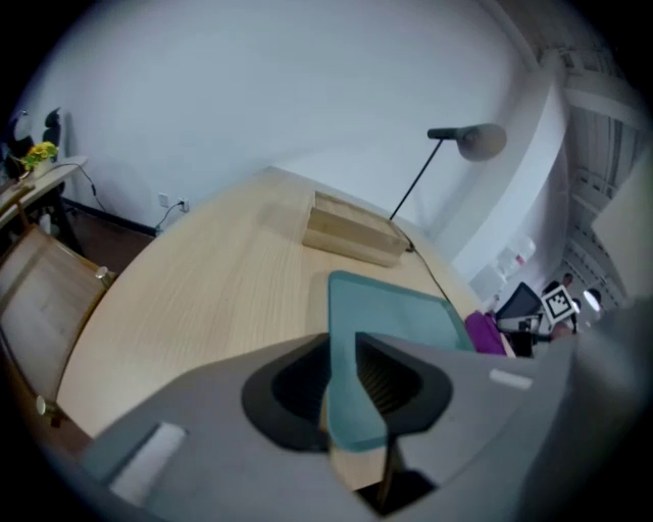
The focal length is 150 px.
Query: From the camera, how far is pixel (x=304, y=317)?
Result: 18.7 centimetres
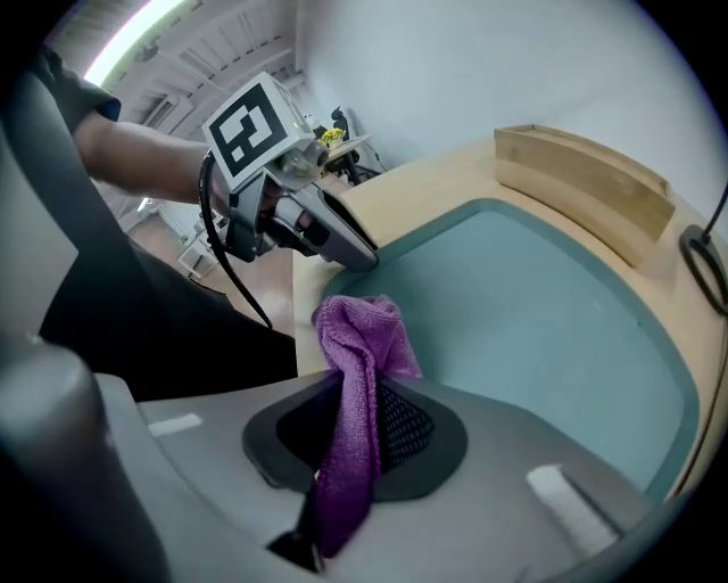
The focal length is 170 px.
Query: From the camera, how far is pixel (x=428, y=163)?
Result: 32.1 centimetres
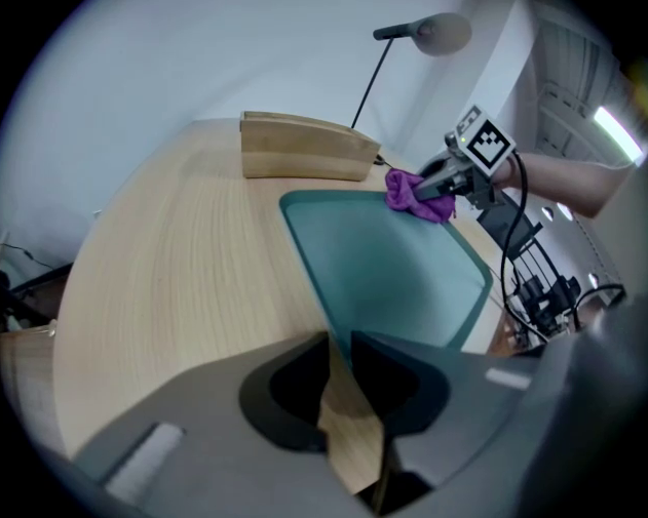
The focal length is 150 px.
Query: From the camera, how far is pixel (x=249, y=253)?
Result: 13.1 centimetres
